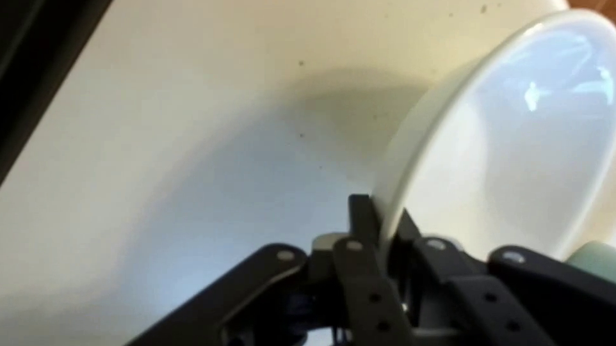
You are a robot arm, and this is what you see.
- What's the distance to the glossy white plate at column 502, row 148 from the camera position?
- ~8.4 in.
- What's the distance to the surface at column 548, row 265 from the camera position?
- ~4.7 in.
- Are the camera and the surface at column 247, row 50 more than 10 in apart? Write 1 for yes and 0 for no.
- 0
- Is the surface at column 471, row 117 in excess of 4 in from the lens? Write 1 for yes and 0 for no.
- 1
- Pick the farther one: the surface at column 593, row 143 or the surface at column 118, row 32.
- The surface at column 593, row 143.
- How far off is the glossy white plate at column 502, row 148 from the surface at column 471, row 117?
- ~1.1 in.
